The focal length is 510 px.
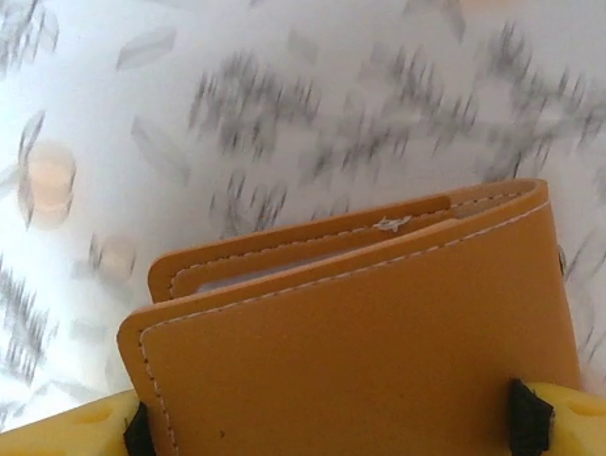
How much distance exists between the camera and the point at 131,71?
0.094 metres

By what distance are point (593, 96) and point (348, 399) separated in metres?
0.071

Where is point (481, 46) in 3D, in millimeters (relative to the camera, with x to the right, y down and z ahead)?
(33, -33, 91)

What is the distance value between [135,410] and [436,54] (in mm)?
80

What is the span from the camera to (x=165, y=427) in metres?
0.080

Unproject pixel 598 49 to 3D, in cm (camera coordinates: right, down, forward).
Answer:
(5.5, -3.3, 9.1)

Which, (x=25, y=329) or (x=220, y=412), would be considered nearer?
(x=220, y=412)

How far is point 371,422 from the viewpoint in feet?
0.268

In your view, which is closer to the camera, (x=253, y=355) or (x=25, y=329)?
(x=253, y=355)

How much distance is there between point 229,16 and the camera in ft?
0.301

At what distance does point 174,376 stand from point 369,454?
0.033m

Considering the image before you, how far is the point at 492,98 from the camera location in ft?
0.305

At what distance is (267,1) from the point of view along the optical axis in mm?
91

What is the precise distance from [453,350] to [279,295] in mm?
30

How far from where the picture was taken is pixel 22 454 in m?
0.074

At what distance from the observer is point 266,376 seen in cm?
7.9

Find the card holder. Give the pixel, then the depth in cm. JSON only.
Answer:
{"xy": [356, 351], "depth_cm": 8.0}

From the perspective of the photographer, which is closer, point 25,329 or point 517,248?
point 517,248
